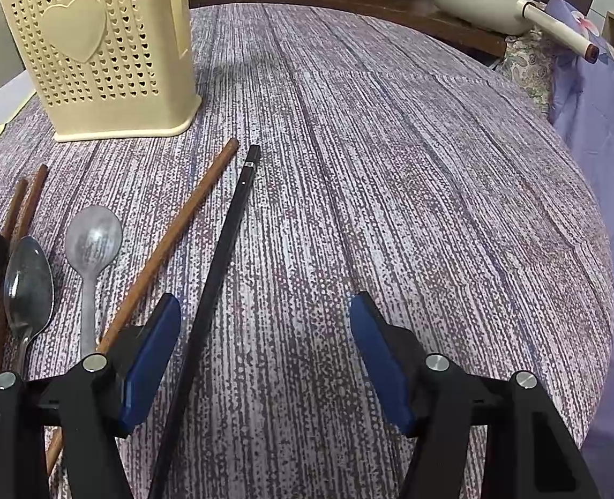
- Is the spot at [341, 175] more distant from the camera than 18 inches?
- No.
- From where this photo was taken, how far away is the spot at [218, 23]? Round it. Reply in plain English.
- Looks like 16 inches.
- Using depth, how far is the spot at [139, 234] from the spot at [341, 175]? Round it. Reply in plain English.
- Around 5 inches.
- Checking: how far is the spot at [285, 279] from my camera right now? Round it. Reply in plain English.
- Somewhere near 6 inches.
